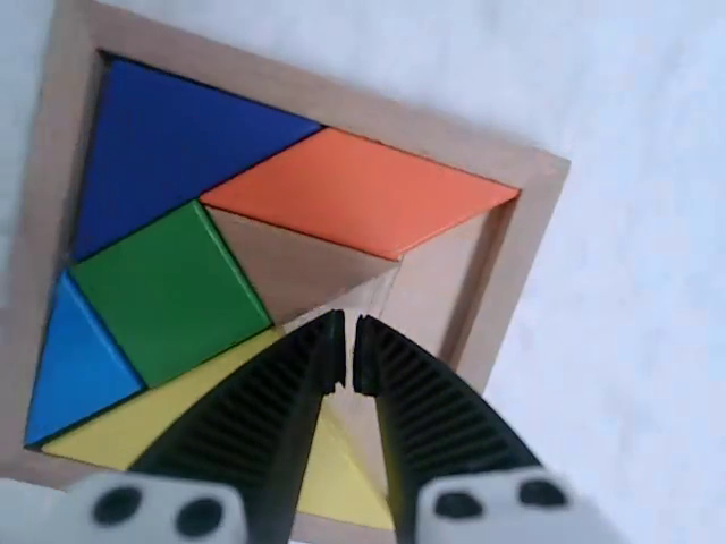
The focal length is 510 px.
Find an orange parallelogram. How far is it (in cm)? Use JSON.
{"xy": [359, 192], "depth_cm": 12.6}
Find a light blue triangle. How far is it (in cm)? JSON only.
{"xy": [75, 368], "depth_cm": 13.2}
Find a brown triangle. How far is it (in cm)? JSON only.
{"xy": [302, 266], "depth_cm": 12.9}
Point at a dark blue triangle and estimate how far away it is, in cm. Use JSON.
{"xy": [170, 136], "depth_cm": 12.1}
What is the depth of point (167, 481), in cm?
7.6
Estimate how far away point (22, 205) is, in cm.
12.2
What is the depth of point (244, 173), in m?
0.123
